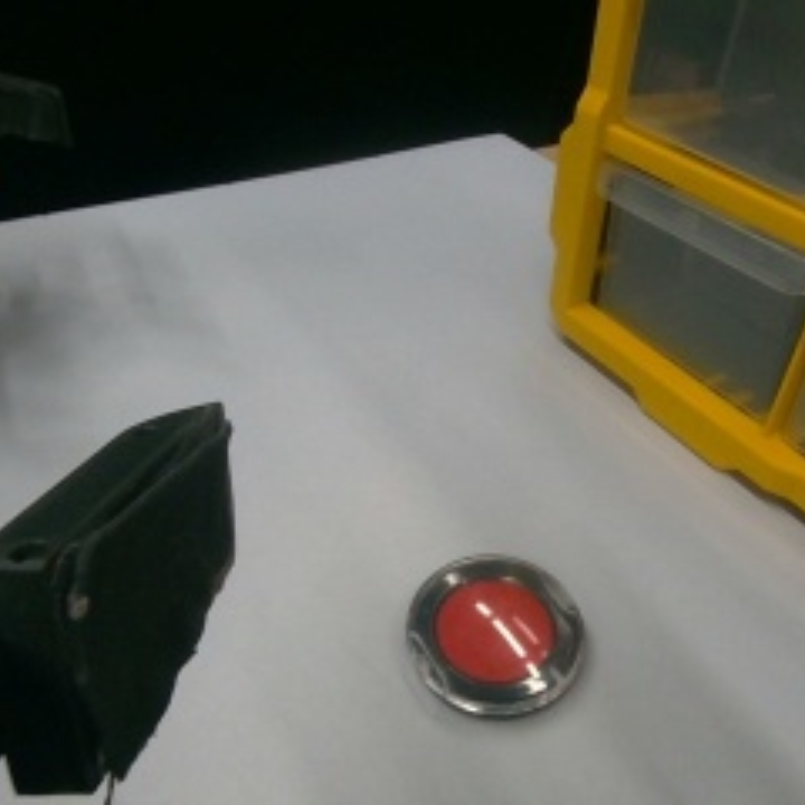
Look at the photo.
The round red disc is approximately 0.04m in width.
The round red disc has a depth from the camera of 0.26m.
